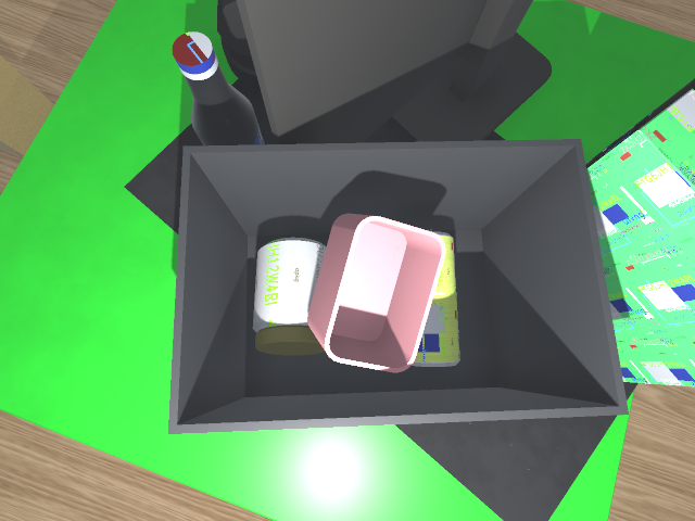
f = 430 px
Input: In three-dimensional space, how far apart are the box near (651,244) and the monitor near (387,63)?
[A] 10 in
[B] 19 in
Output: A
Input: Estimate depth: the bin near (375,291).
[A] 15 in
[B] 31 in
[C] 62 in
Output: A
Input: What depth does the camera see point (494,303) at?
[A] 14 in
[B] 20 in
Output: B
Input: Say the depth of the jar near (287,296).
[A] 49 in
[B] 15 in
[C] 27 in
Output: B
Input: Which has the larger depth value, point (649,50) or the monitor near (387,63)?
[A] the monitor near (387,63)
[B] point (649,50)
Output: B
